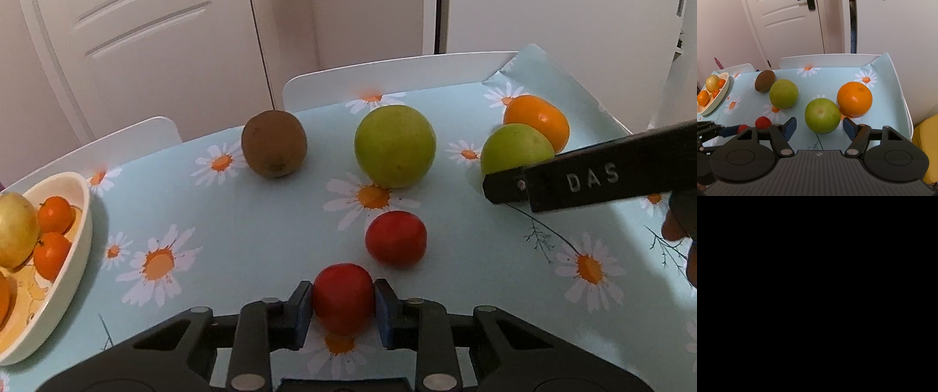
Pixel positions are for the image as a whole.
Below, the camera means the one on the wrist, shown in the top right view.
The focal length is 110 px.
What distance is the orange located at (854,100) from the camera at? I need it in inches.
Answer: 6.3 in.
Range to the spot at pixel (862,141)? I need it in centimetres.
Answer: The spot at pixel (862,141) sits about 7.0 cm away.
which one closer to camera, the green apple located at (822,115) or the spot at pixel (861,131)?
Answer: It looks like the spot at pixel (861,131) is nearer.
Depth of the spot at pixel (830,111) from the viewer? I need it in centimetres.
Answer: The spot at pixel (830,111) sits about 14.5 cm away.
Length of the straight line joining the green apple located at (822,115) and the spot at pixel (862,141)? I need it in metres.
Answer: 0.077 m or so.
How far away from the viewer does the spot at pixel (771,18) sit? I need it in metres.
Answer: About 0.902 m from the camera.
